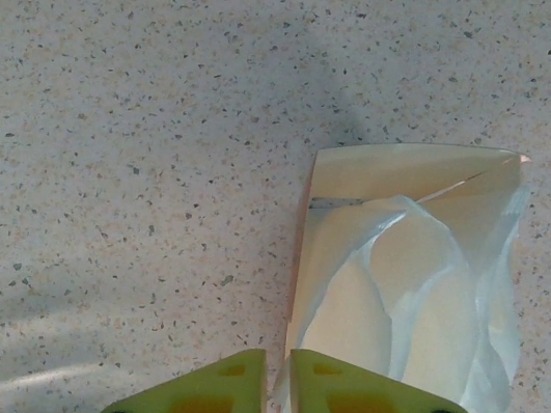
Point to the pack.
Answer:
(406, 168)

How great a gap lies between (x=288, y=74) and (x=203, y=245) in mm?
101

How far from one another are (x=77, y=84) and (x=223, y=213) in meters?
0.11

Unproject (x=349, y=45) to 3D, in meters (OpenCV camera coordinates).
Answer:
(0.039, -0.086, 0.219)

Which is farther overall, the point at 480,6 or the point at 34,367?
the point at 480,6

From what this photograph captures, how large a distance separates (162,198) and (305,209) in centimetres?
7.4

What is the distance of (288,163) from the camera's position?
212mm

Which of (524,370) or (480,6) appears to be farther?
(480,6)

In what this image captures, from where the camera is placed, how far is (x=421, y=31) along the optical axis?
0.22 m

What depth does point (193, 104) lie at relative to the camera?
216 mm

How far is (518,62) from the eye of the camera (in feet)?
0.71

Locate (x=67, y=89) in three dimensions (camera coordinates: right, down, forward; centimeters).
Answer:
(-11.1, -6.3, 21.7)

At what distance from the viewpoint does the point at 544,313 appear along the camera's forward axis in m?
0.20

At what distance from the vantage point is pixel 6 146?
214 mm

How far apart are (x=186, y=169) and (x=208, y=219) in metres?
0.03

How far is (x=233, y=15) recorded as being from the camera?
22.2 cm

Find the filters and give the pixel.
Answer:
(406, 299)

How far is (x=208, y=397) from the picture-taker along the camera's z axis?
70 millimetres
